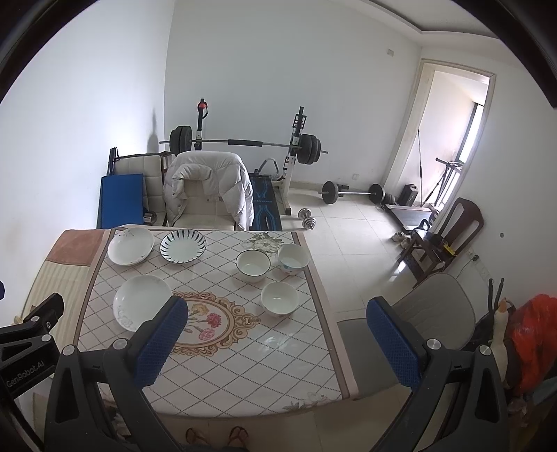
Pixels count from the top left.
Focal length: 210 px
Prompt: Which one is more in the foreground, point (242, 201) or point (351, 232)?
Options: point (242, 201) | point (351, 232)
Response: point (242, 201)

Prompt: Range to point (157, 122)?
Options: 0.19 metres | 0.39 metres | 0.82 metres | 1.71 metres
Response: 1.71 metres

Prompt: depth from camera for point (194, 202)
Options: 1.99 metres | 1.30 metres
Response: 1.30 metres

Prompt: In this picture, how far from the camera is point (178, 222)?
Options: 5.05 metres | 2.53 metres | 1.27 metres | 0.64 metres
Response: 1.27 metres

